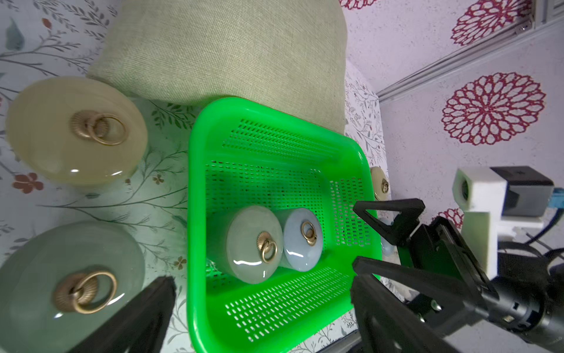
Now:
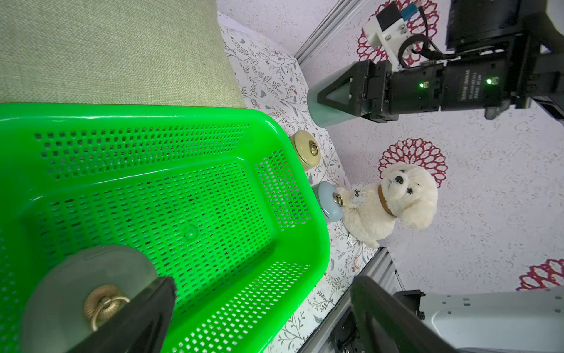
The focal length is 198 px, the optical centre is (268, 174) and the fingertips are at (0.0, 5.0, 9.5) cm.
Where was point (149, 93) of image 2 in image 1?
[300, 109]
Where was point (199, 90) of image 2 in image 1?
[325, 114]
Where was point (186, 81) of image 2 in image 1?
[321, 106]
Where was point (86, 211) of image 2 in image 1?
[227, 173]
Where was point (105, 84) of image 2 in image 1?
[283, 98]
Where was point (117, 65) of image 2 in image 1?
[293, 87]
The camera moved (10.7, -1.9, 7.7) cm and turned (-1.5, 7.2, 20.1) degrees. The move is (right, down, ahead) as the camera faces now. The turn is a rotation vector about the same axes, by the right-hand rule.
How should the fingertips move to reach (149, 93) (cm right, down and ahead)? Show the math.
In image 1: (300, 109)
Lens distortion: small
Without the rotation = (300, 109) rotated by (1.5, -7.2, -20.1) degrees = (250, 101)
Parallax in x = 250 - 149 = 101 px
Pixels from centre = 250 - 268 = -18 px
Depth = (focal length × move right - pixels from centre × move ahead) / parallax = (198 × 10.7 - (-18) × 7.7) / 101 = (2118.6 - (-138.6)) / 101 = 2257.2 / 101 = 22.3 cm
Right of the camera ≈ -13.3 cm
Down from the camera ≈ -8.6 cm
From the fingertips = (right, down, depth) - fingertips = (-13.3, -8.6, 22.3) - (0.0, 5.0, 9.5) = (-13.3, -13.6, 12.8) cm
Between the fingers? no
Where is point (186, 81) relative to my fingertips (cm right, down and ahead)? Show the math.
In image 1: (321, 106)
Lens distortion: small
Without the rotation = (321, 106) rotated by (1.5, -7.2, -20.1) degrees = (269, 92)
Parallax in x = 269 - 186 = 83 px
Pixels from centre = 269 - 268 = 1 px
Depth = (focal length × move right - pixels from centre × move ahead) / parallax = (198 × 10.7 - 1 × 7.7) / 83 = (2118.6 - 7.7) / 83 = 2110.9 / 83 = 25.4 cm
Right of the camera ≈ -10.5 cm
Down from the camera ≈ -11.2 cm
From the fingertips = (right, down, depth) - fingertips = (-10.5, -11.2, 25.4) - (0.0, 5.0, 9.5) = (-10.5, -16.2, 15.9) cm
Between the fingers? no
